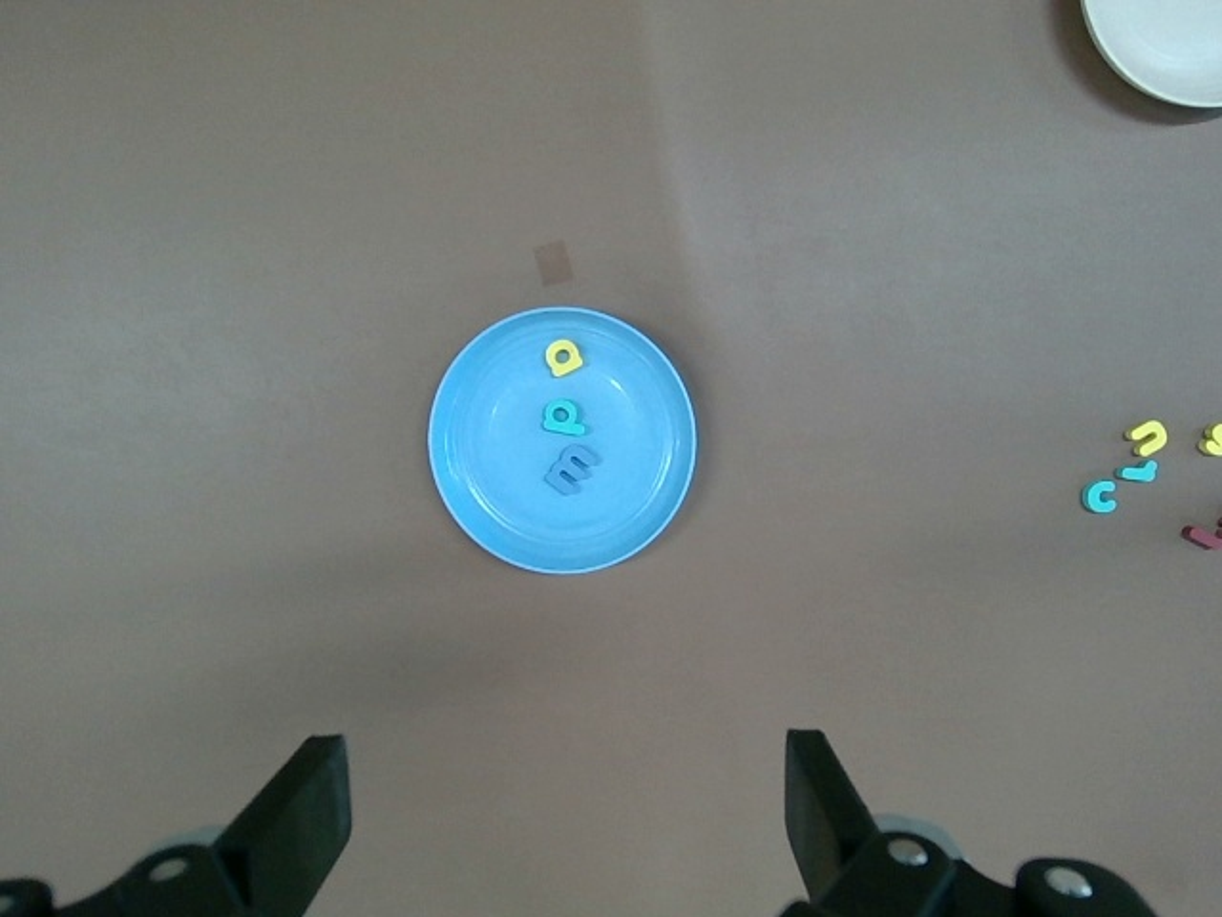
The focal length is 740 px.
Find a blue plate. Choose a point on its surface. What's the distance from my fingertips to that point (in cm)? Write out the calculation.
Where the fingertips would meet: at (570, 746), depth ≈ 16.4 cm
Blue plate: at (569, 495), depth ≈ 56.7 cm
Forward = object depth - fingertip depth = 56.7 - 16.4 = 40.3 cm
Right of the fingertips ≈ -2.6 cm
Down from the fingertips ≈ -4.0 cm
Straight-line distance = √(forward² + right² + down²) = √(40.3² + (-2.6)² + (-4.0)²) = 40.6 cm
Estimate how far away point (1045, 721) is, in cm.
59.2
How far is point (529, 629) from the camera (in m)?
0.58
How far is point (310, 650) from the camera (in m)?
0.59
